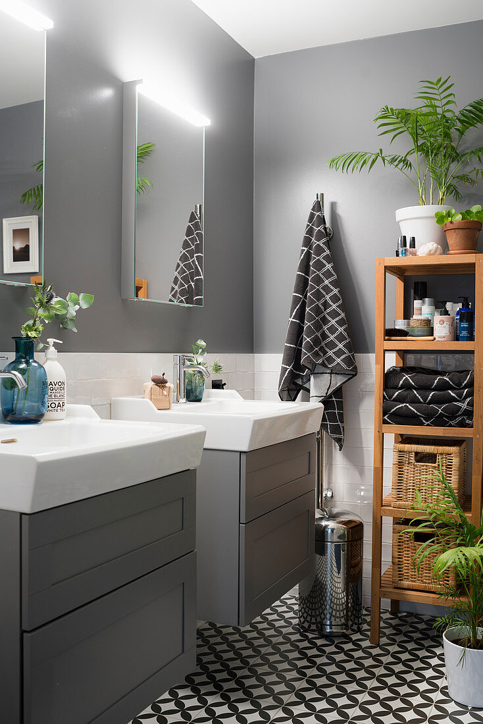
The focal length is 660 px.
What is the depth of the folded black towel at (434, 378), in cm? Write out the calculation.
Endpoints: (384, 376), (473, 380)
Actual span ≈ 36.3 cm
Span in the image = sqrt((473 - 384)^2 + (380 - 376)^2) = 89 px
Depth = focal length * actual span / span in the image = 660 * 36.3 / 89 = 269.2 cm
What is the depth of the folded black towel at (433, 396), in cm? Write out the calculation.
Endpoints: (383, 396), (473, 395)
Actual span ≈ 36.2 cm
Span in the image = sqrt((473 - 383)^2 + (396 - 395)^2) = 90 px
Depth = focal length * actual span / span in the image = 660 * 36.2 / 90 = 265.5 cm
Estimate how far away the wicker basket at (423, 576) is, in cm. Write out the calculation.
Endpoints: (405, 521), (405, 589)
Actual span ≈ 27.9 cm
Span in the image = 589 - 521 = 68 px
Depth = focal length * actual span / span in the image = 660 * 27.9 / 68 = 270.8 cm
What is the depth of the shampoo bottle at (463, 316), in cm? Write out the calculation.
Endpoints: (464, 297), (464, 341)
Actual span ≈ 18.5 cm
Span in the image = 341 - 297 = 44 px
Depth = focal length * actual span / span in the image = 660 * 18.5 / 44 = 277.5 cm
